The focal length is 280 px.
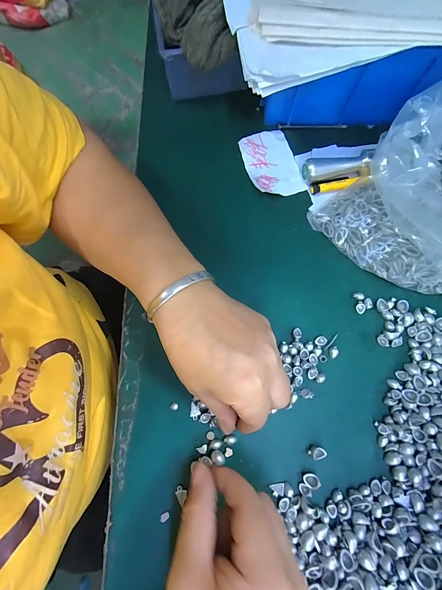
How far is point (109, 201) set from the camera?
21.3cm

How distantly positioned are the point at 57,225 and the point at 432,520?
36.1 cm

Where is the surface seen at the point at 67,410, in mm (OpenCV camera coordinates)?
(-102, 77, 187)

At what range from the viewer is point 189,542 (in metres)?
0.158

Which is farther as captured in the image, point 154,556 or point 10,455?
point 154,556

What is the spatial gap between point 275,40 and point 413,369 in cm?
28.1

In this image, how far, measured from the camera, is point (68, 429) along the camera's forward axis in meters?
0.189

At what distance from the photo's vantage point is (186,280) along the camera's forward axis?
188mm

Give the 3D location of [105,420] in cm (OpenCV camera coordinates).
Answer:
(-10.3, 11.2, 25.1)

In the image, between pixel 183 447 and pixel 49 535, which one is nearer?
pixel 49 535

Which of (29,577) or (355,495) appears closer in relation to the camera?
(29,577)

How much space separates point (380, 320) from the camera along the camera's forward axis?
253 millimetres

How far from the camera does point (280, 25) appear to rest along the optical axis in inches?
8.04

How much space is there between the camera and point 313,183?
278 millimetres

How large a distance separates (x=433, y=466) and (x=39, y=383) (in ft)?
0.940

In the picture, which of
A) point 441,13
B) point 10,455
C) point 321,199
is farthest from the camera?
point 321,199

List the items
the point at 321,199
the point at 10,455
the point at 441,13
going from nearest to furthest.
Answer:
the point at 10,455, the point at 441,13, the point at 321,199

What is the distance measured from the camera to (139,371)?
0.243m

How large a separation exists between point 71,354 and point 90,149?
158mm

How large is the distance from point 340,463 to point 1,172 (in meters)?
0.304

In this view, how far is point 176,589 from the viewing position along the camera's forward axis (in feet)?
0.482

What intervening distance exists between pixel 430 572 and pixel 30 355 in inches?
11.68

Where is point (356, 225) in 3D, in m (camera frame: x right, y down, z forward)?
(0.124, -0.063, 0.258)
